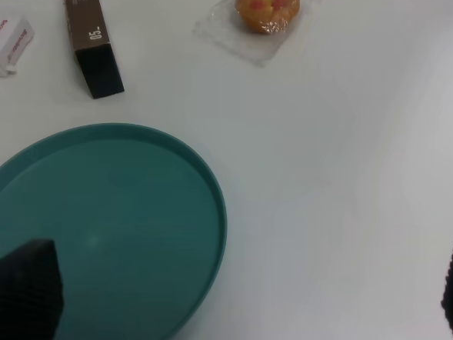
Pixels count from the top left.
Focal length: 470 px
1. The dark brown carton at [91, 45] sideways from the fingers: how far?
Left: 13.8 cm.
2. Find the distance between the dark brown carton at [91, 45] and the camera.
~44.2 cm.
